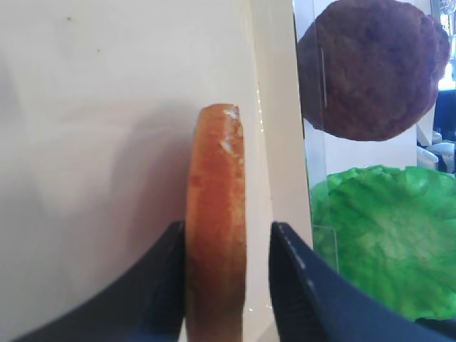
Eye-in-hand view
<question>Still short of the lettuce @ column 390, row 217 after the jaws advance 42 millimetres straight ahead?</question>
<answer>yes</answer>
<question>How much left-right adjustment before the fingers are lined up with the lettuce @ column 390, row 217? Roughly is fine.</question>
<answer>My estimate is 11 centimetres to the right.</answer>
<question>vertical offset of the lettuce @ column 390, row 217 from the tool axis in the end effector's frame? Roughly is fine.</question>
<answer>It's 6 centimetres down in the gripper's frame.</answer>
